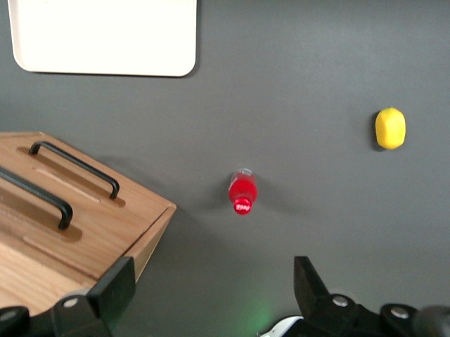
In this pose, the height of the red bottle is 0.19 metres.
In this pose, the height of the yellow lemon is 0.05 metres.
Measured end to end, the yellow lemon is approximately 0.08 metres.
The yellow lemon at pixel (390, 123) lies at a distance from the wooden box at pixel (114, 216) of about 0.53 metres.
